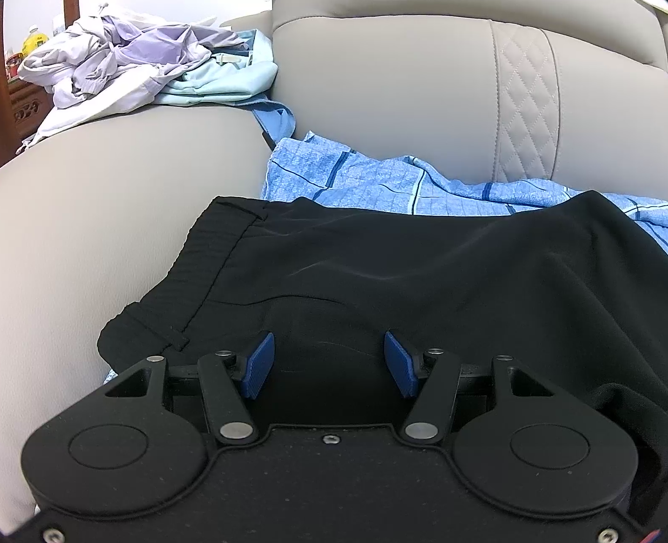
Can you tell how far the point at (410, 124) is from the camera? [mm]
Answer:
349
Depth ordering question: the point at (169, 176) in front of the point at (96, 189) relative to the camera? (yes/no)
Answer:
no
What distance is the point at (571, 178) from the camera at? [mm]
Answer:
298
Say whether the point at (99, 177) is located less than 400 mm from the camera that shot this. (yes/no)
Answer:
yes
